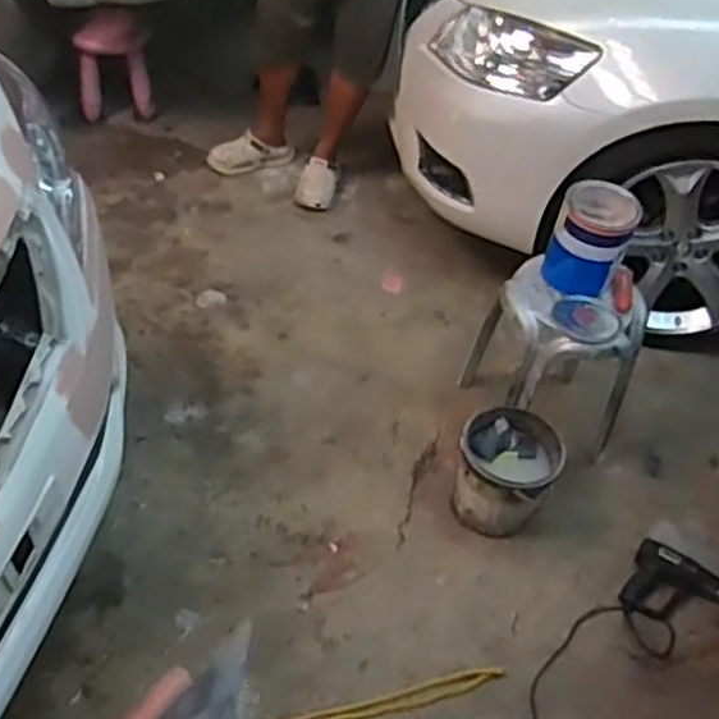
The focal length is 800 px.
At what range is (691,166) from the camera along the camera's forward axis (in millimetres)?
2133

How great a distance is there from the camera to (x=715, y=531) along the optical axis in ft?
6.398

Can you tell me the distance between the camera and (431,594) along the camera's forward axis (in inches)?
70.22

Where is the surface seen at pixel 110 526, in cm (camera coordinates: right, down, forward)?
(-58.9, 40.1, 188.1)

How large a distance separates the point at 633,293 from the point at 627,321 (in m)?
0.081

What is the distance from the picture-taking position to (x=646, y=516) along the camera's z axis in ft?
6.558

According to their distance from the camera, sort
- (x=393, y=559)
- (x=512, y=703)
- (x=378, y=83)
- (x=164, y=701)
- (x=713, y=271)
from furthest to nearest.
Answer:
1. (x=378, y=83)
2. (x=713, y=271)
3. (x=393, y=559)
4. (x=512, y=703)
5. (x=164, y=701)

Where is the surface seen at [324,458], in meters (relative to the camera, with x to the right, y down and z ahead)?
(-0.090, 0.265, 2.077)

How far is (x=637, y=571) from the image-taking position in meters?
1.871

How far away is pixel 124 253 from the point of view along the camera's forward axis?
2.599m

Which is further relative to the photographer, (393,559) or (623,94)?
(623,94)

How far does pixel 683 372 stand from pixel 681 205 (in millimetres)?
498

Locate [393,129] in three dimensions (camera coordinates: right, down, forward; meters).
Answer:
(0.121, -0.778, 2.813)

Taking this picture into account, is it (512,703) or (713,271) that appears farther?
(713,271)

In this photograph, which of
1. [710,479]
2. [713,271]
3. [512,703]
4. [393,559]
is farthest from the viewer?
[713,271]

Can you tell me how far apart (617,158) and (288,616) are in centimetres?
144.1

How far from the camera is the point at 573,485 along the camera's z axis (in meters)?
2.077

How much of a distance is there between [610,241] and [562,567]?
0.765m

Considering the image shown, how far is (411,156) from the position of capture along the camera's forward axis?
269.2cm

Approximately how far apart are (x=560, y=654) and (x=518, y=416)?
555 millimetres

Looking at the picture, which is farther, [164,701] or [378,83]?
[378,83]

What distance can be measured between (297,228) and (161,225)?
1.494ft

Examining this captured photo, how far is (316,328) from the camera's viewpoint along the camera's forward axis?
2.408 metres
